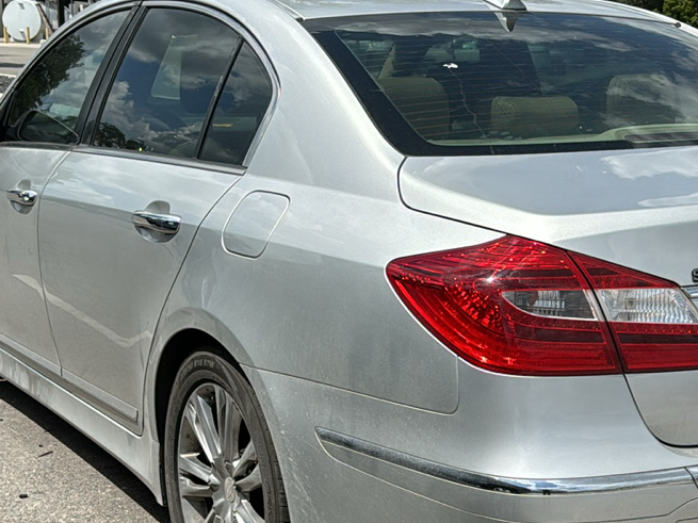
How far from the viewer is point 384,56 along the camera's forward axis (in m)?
3.46

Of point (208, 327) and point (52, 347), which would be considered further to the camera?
point (52, 347)

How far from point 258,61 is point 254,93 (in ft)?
0.32

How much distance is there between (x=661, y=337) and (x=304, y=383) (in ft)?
2.67

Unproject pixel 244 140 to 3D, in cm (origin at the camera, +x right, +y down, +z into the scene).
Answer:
(-26, -31, 353)

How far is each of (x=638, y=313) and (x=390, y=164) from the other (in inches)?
27.9

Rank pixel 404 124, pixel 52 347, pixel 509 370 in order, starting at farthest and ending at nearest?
1. pixel 52 347
2. pixel 404 124
3. pixel 509 370

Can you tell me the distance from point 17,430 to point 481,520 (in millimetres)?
3179

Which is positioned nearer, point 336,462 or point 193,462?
point 336,462

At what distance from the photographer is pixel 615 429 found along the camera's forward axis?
8.34 feet

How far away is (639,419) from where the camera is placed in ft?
8.40

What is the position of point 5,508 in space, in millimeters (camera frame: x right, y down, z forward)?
(-1108, 805, 4462)

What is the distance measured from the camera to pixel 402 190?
2910 millimetres

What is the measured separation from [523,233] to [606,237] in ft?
0.53

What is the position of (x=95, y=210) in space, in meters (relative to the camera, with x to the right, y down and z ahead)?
(-0.73, -0.15, 4.04)

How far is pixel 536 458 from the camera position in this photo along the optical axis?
8.26 ft

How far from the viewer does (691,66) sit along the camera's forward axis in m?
3.80

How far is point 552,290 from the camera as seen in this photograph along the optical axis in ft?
8.43

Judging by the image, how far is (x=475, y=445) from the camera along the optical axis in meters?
2.57

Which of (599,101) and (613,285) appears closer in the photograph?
(613,285)

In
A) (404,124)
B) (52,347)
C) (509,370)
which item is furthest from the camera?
(52,347)

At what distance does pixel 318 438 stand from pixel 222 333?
0.47 m

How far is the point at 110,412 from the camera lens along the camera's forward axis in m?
4.09
